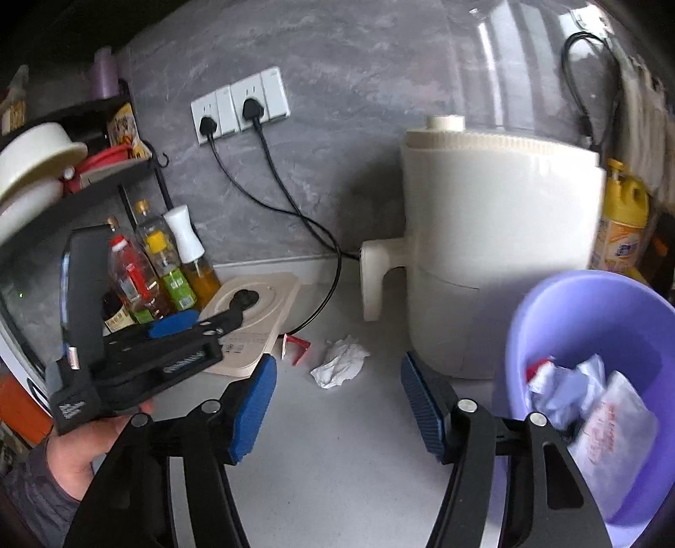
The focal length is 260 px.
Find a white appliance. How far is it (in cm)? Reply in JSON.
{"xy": [502, 212], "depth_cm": 14.9}
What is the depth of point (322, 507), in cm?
17.7
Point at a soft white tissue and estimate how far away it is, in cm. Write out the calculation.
Pixel: (343, 362)
Endpoints: (319, 386), (358, 344)
Size in the image = √((358 − 319)² + (386 − 344)²) = 57 px
Physical size ≈ 7.0 cm
Depth = focal length × physical size / size in the image = 260 × 7.0 / 57 = 31.9 cm
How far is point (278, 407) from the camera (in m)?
0.281
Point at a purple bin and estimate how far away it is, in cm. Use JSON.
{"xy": [547, 318], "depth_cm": 13.4}
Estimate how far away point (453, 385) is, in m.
0.262
